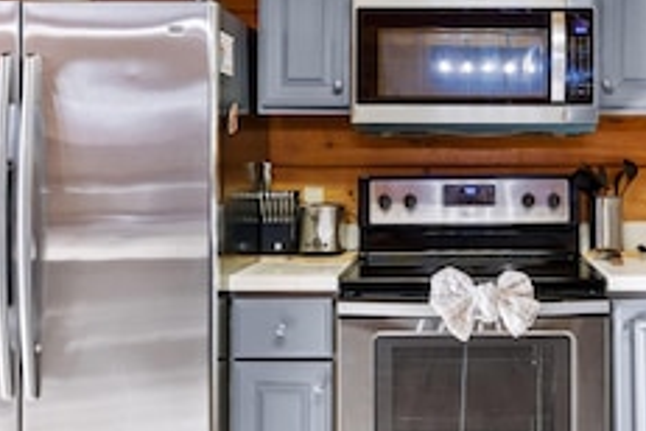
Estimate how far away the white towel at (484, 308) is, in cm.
264.3
